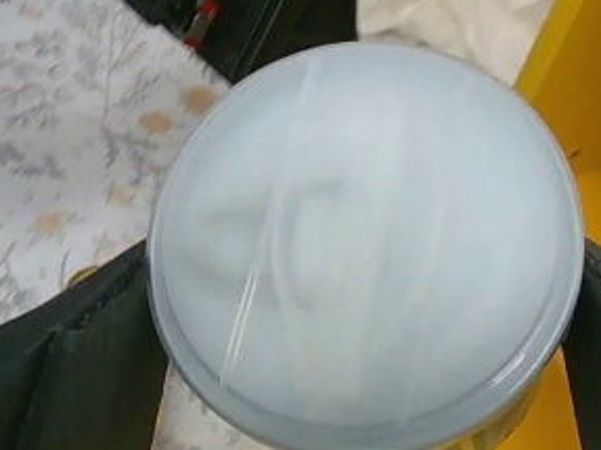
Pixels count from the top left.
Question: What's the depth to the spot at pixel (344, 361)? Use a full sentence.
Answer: The distance from the camera to the spot at pixel (344, 361) is 4.4 in.

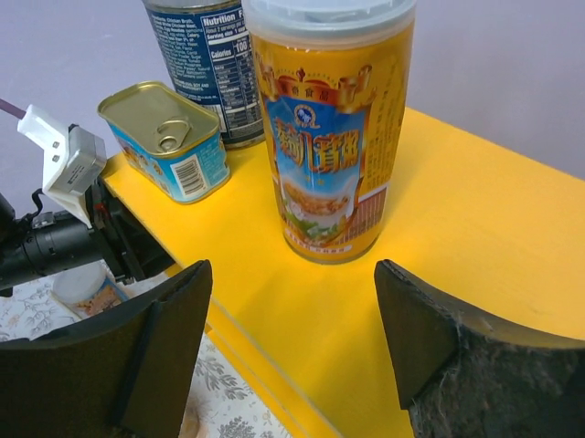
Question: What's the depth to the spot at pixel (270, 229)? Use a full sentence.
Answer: The distance from the camera to the spot at pixel (270, 229) is 9.4 in.

